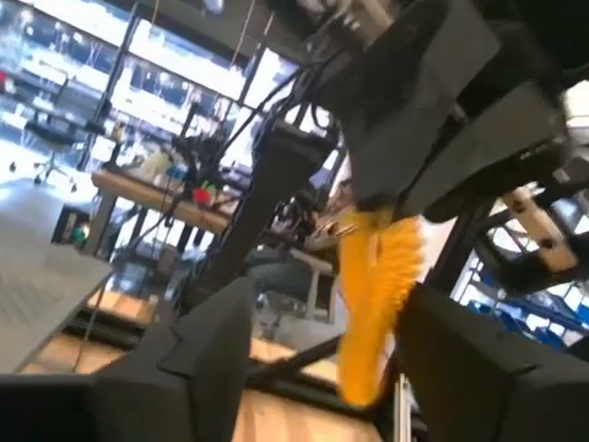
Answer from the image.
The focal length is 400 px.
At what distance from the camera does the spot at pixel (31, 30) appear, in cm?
383.7 centimetres

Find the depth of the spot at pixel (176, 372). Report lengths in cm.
5.8 centimetres

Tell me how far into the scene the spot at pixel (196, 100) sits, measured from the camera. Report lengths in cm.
412.2 centimetres

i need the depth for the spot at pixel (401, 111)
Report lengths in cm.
12.3 centimetres

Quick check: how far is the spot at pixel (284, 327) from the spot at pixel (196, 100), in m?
2.780 metres

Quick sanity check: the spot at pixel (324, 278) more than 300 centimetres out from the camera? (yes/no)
no

